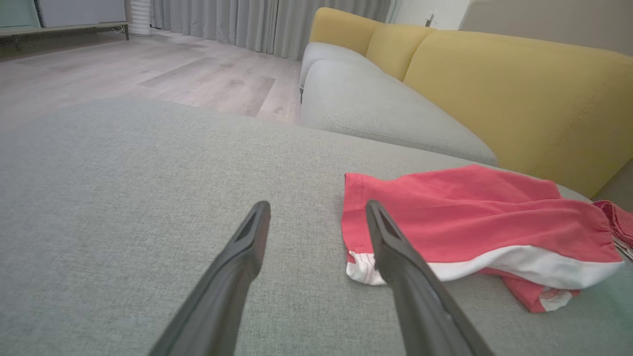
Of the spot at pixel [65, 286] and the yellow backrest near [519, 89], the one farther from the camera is the yellow backrest near [519, 89].
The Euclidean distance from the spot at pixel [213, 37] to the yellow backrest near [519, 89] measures 370 cm.
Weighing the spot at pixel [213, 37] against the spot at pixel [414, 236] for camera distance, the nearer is the spot at pixel [414, 236].
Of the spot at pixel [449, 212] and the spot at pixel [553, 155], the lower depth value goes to the spot at pixel [449, 212].
